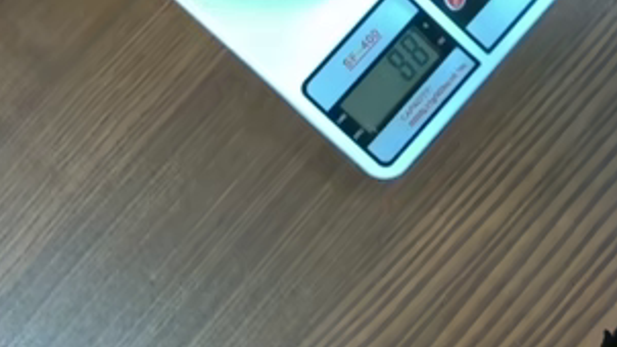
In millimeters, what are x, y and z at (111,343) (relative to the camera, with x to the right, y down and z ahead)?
(-92, 80, 318)

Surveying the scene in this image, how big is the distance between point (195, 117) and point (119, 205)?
0.181 ft

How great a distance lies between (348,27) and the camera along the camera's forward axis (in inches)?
11.83

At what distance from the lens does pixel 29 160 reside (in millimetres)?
320

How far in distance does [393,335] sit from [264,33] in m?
0.153

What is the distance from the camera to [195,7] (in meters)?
0.301

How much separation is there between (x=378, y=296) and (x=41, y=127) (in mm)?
181

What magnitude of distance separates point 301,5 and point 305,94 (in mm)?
42

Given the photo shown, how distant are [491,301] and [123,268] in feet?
0.574

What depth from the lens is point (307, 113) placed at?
30.2 centimetres

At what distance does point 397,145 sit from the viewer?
1.001 ft

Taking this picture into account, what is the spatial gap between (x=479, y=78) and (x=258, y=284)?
14.2 cm

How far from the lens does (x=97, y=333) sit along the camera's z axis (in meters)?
0.318

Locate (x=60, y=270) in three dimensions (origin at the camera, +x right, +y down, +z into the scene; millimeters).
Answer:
(-118, 46, 319)

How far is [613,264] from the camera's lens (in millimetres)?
319

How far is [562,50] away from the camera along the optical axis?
12.66 inches

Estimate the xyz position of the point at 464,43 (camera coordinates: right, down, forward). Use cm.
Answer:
(7.3, -6.1, 30.6)

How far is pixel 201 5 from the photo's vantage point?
30.0 centimetres
